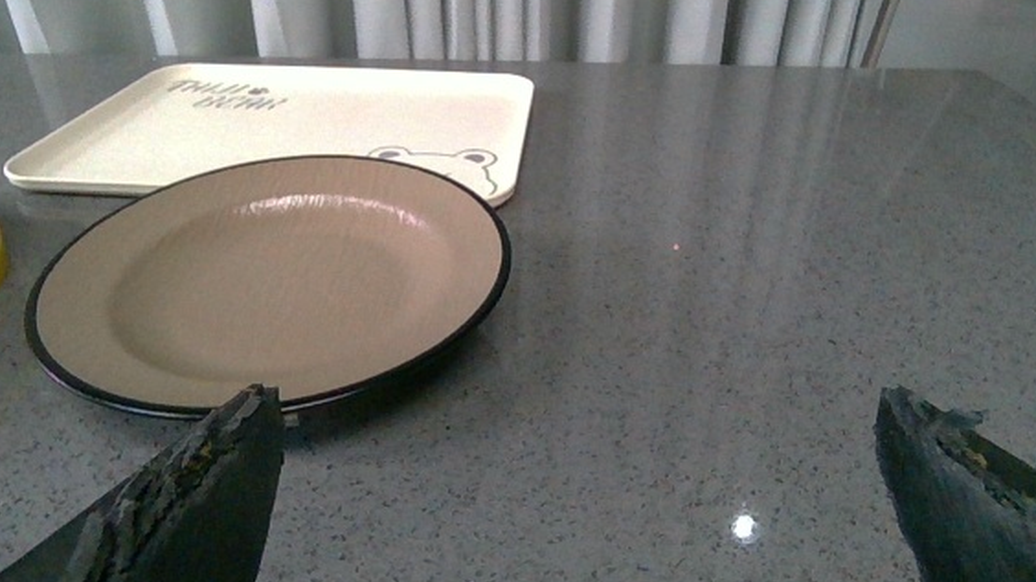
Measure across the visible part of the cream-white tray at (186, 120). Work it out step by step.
Physical size ≈ 37.4 cm
Opposite edges: (62, 126), (523, 138)
Size in pixels = √((523 - 62)² + (138 - 126)²) = 461 px
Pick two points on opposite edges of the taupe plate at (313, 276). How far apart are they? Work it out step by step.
Physical size ≈ 21.3 cm
Opposite edges: (27, 335), (505, 240)
Size in pixels = √((505 - 27)² + (335 - 240)²) = 487 px
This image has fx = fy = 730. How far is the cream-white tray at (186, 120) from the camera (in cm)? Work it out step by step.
Depth = focal length · physical size / size in pixels = 730 · 37.4 / 461 = 59.2 cm
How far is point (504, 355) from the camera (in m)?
0.363
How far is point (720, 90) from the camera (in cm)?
70.6
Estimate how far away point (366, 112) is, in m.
0.644
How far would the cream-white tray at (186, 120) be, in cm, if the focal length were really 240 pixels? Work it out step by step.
Depth = focal length · physical size / size in pixels = 240 · 37.4 / 461 = 19.5 cm
